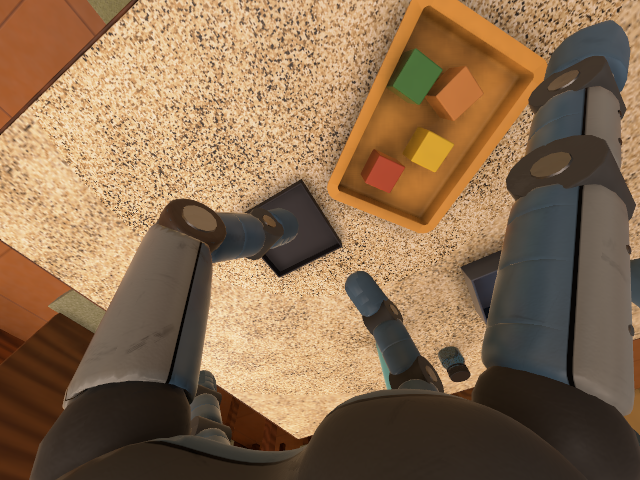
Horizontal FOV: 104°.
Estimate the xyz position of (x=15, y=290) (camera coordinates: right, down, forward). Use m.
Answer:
(-1.720, 0.285, 1.421)

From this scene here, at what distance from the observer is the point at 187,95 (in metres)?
0.317

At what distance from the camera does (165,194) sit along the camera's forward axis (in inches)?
15.13

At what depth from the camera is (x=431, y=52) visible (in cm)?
29.9

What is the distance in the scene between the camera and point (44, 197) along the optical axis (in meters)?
0.381

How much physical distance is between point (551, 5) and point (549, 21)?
0.014 meters

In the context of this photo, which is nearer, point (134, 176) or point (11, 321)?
point (134, 176)

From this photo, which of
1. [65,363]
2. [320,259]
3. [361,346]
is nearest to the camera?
[320,259]

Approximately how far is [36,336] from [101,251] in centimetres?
73.5

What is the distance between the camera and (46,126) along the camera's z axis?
1.087 ft

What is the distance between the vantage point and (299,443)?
2568 mm

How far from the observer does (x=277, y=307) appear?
51.7 centimetres

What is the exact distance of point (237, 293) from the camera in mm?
494

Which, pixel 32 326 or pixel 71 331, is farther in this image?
pixel 32 326

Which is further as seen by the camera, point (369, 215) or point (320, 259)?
point (320, 259)

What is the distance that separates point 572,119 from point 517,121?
1.180 feet

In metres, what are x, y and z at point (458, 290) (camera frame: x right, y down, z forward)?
(0.279, 0.102, 0.506)

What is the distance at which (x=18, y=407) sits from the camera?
0.725 m

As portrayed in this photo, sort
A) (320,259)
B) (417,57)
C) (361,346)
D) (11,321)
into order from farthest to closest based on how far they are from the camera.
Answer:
(11,321) → (361,346) → (320,259) → (417,57)

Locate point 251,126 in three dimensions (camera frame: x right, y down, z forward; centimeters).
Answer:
(-9.2, -15.3, 33.8)

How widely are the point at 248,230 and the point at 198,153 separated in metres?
0.306

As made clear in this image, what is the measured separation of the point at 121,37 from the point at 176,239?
36.1 centimetres

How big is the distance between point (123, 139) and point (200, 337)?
40.0cm
